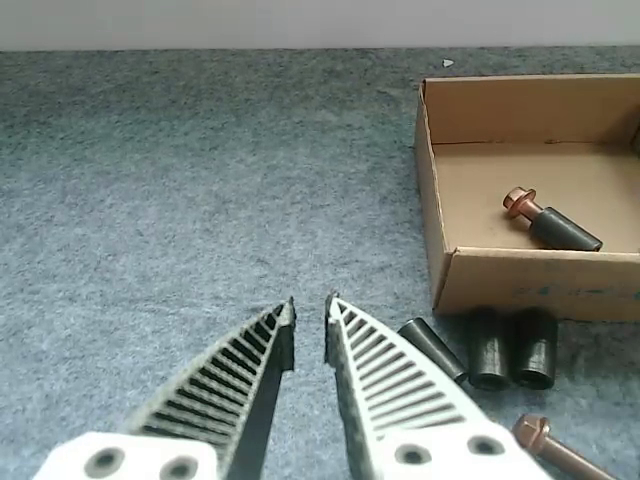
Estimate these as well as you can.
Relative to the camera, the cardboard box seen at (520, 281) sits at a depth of 8.2 inches.
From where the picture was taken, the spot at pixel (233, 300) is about 10.0 inches away.
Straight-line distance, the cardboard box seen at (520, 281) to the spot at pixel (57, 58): 19.1 inches.
